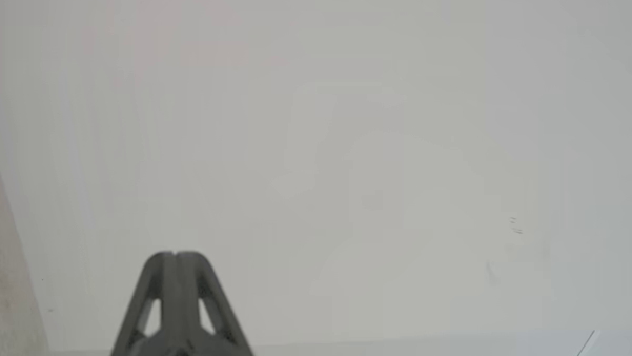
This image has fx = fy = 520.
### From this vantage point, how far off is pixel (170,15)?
Around 46.7 cm.

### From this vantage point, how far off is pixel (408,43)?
Around 54.1 cm.

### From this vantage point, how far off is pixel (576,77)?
Around 59.2 cm.

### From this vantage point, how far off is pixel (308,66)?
Around 53.1 cm.

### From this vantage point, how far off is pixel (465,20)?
Around 53.9 cm.

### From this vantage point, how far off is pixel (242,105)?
Around 53.3 cm.

